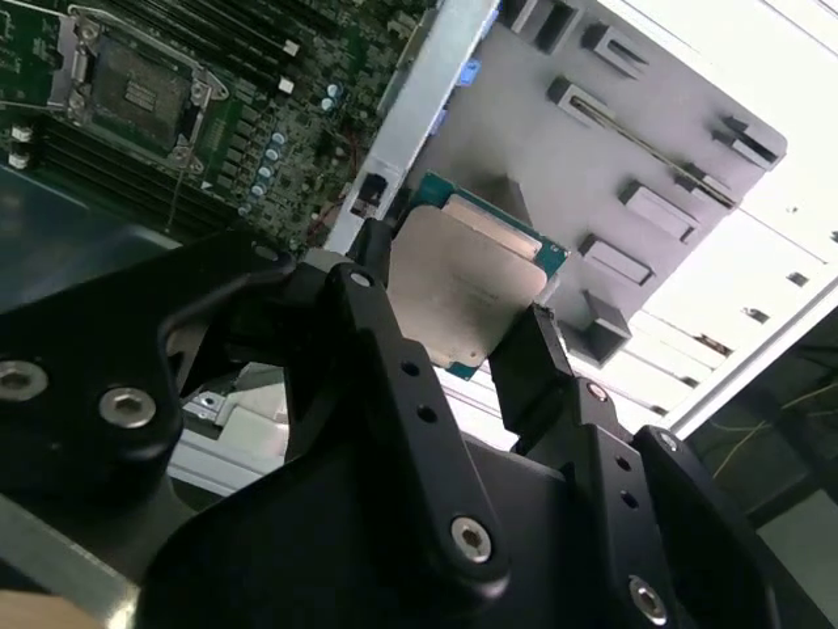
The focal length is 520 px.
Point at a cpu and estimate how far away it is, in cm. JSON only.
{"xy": [461, 282], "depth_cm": 14.1}
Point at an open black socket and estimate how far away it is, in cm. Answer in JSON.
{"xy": [138, 93], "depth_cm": 33.6}
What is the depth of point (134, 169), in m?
0.36
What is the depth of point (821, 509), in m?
1.61
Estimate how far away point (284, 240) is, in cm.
38.9
